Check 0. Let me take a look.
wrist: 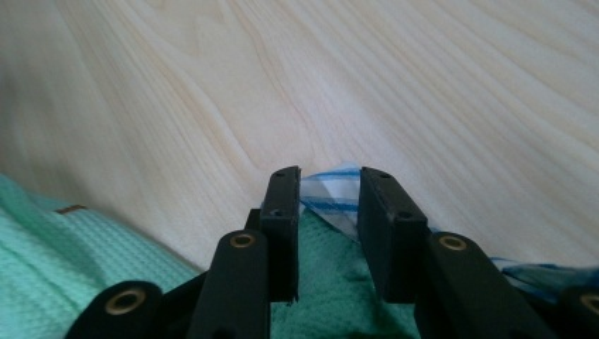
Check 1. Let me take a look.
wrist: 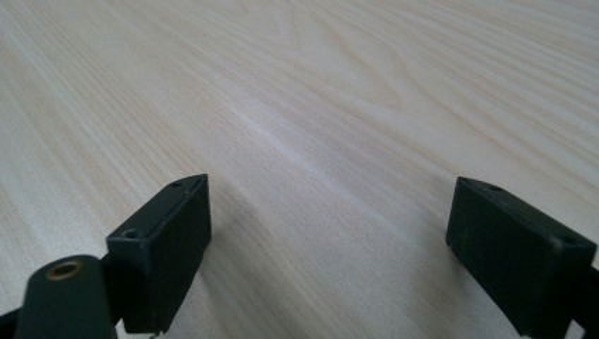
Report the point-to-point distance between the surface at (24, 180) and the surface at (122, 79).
5.6 centimeters.
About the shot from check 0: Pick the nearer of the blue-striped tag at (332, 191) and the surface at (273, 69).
The blue-striped tag at (332, 191).
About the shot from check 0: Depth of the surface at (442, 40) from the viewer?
14.6 centimeters.
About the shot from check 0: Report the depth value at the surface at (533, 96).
13.3 centimeters.
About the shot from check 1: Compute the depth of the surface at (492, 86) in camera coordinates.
13.7 centimeters.
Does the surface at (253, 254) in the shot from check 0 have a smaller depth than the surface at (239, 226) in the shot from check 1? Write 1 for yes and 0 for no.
1
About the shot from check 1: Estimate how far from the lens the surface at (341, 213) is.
10.8 centimeters.
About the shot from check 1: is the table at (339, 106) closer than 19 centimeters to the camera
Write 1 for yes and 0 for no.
1
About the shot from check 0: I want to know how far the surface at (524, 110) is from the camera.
13.0 centimeters.
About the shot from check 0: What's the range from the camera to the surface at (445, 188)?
12.1 centimeters.
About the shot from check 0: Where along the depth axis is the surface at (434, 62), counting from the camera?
14.2 centimeters.
